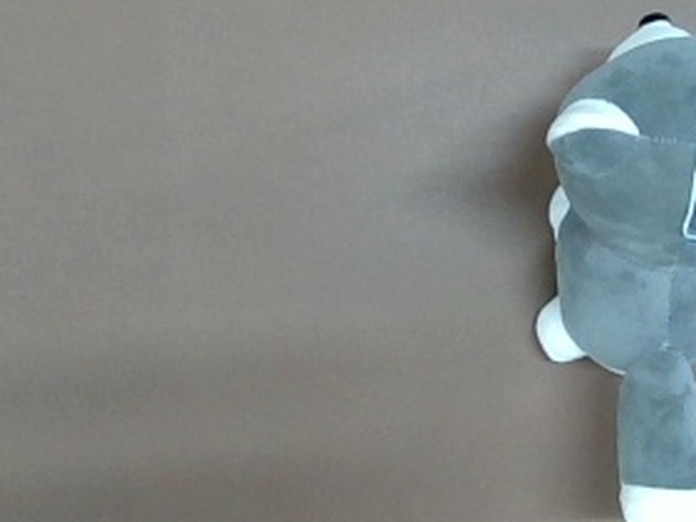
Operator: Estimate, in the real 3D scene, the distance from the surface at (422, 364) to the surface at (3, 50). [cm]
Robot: My estimate is 32.0 cm.
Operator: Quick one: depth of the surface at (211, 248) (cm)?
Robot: 59.8 cm or so.
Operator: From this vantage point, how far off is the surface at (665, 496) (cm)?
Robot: Approximately 47.8 cm.
